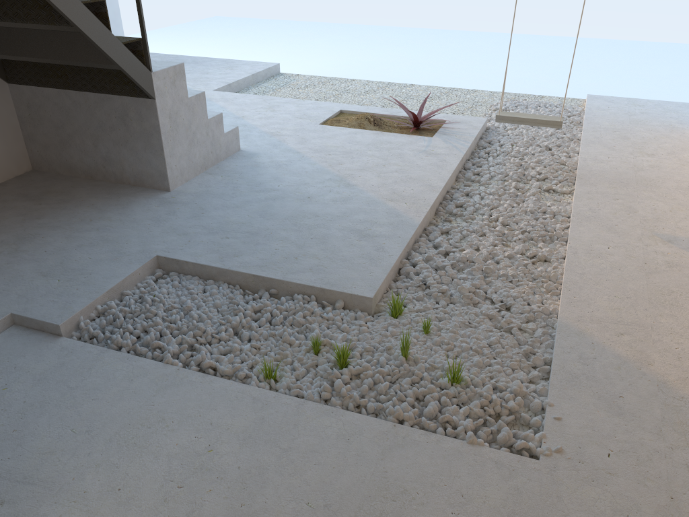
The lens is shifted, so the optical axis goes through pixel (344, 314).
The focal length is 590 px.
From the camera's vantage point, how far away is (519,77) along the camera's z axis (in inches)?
413

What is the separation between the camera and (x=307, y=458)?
201cm

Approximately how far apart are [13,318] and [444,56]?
11396mm

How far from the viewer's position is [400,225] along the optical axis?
3.46m

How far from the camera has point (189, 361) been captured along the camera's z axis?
2503 millimetres

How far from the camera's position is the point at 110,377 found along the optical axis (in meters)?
2.36

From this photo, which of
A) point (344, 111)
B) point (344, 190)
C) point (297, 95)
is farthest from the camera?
point (297, 95)

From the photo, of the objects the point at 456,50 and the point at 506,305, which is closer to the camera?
the point at 506,305

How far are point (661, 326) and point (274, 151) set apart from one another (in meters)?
3.03

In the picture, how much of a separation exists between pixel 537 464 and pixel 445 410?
39 cm

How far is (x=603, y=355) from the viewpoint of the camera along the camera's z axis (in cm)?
251

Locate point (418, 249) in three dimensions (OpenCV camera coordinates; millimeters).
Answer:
(421, -373, 3393)

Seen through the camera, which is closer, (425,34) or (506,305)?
(506,305)

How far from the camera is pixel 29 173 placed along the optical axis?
4133 millimetres

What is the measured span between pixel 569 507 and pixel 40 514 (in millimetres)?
1632

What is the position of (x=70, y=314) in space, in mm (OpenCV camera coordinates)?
(-1217, -3, 2643)

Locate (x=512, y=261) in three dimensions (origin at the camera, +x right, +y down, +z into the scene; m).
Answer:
(0.93, -0.29, 3.29)

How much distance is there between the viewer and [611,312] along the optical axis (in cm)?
280

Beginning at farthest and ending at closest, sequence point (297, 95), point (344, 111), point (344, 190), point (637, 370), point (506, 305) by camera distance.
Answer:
point (297, 95) > point (344, 111) > point (344, 190) > point (506, 305) > point (637, 370)

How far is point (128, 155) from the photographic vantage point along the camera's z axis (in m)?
3.84

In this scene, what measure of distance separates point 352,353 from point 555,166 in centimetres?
289

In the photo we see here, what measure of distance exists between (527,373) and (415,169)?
7.19 ft

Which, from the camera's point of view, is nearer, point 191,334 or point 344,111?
point 191,334
